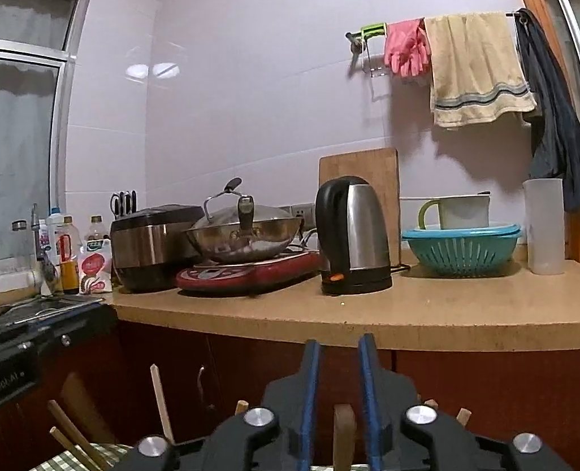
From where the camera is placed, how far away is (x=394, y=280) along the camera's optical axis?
0.745m

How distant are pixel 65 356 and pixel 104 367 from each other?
0.401 ft

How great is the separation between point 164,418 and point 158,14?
2061 millimetres

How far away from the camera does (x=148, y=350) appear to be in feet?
2.519

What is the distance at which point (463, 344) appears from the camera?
0.394m

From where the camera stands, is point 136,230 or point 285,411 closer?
point 285,411

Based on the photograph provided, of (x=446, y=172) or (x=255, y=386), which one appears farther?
(x=446, y=172)

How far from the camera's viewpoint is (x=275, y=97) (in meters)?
1.202

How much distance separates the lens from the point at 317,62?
1110 mm

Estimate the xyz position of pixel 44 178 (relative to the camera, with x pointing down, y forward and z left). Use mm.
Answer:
(-279, 1278, 1130)

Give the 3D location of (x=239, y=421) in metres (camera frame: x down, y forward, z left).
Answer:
(0.044, 0.074, 0.013)

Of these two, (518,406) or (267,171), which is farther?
(267,171)

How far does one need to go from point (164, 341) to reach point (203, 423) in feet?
0.676

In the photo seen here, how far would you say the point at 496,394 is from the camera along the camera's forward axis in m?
0.387

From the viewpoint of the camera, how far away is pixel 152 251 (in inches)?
36.89

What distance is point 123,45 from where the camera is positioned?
144.8 cm

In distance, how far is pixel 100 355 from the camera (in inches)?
30.59

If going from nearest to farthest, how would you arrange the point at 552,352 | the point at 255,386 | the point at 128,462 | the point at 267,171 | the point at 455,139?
the point at 128,462 → the point at 552,352 → the point at 255,386 → the point at 455,139 → the point at 267,171

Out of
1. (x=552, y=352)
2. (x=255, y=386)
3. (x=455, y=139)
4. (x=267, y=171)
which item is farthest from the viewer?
(x=267, y=171)

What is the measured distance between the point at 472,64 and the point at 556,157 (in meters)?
0.343

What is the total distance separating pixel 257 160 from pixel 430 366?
0.983m

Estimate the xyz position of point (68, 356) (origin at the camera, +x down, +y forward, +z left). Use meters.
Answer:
(0.278, 0.694, 0.562)

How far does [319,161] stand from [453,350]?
0.833 metres
